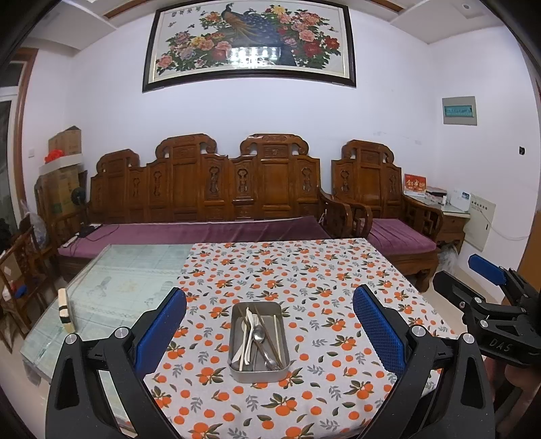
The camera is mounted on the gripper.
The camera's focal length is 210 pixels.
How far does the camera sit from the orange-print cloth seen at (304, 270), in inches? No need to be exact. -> 29in.
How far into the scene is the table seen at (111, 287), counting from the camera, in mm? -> 584mm.
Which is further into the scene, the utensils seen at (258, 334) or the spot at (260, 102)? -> The spot at (260, 102).
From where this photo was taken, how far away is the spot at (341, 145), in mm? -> 1533mm.
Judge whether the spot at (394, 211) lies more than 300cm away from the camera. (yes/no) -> No.
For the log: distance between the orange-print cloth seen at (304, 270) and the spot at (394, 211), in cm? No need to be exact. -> 134cm.
